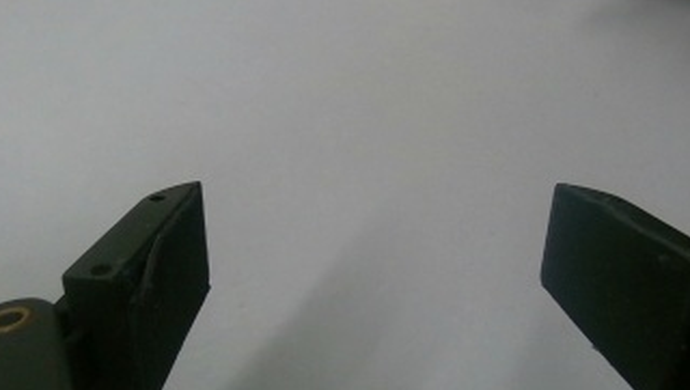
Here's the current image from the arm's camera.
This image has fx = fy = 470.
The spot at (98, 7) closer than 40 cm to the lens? Yep.
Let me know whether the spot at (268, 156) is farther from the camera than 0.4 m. Nope.
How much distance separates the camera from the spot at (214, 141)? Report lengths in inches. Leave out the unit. 7.4
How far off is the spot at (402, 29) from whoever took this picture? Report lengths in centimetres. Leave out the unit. 25.2
